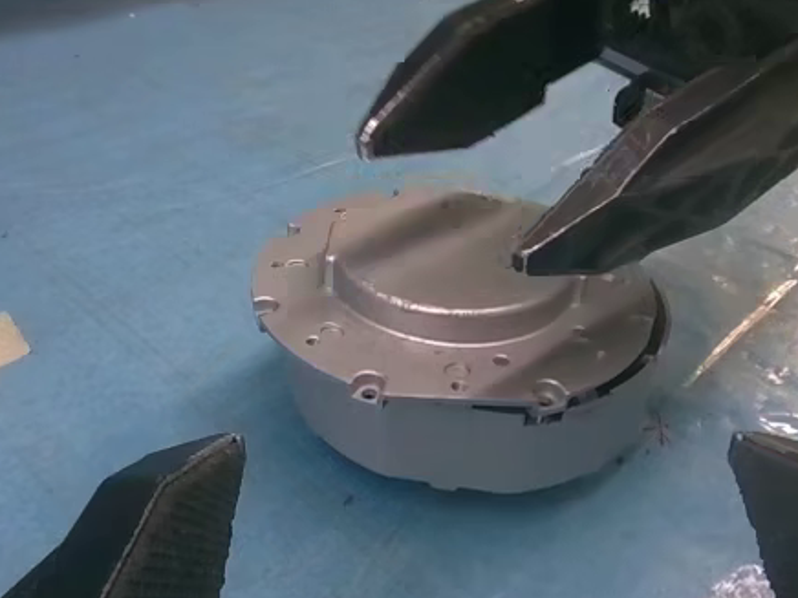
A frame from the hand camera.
Q1. Grasp planning: width of the short silver metal motor housing seen at (451,370)?
A1. 8.7cm.

Q2. How far is the short silver metal motor housing seen at (451,370) from where the picture was taken?
A2. 14.3cm.

